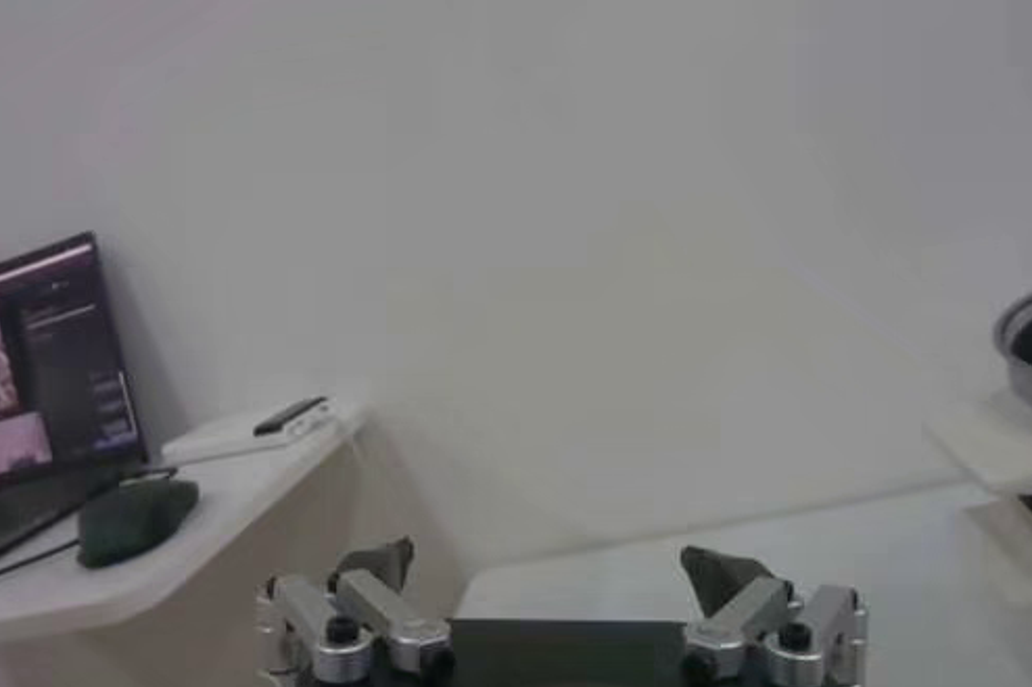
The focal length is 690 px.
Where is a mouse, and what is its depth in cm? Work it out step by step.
Location: (132, 518)
Opposite edges: (81, 545), (196, 487)
Size in pixels = √((196 - 81)² + (545 - 487)²) = 129 px
True size ≈ 8.7 cm
Distance = focal length · true size / size in pixels = 690 · 8.7 / 129 = 46.5 cm
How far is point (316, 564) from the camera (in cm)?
78.3
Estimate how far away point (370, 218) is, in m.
0.658
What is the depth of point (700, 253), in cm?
60.8
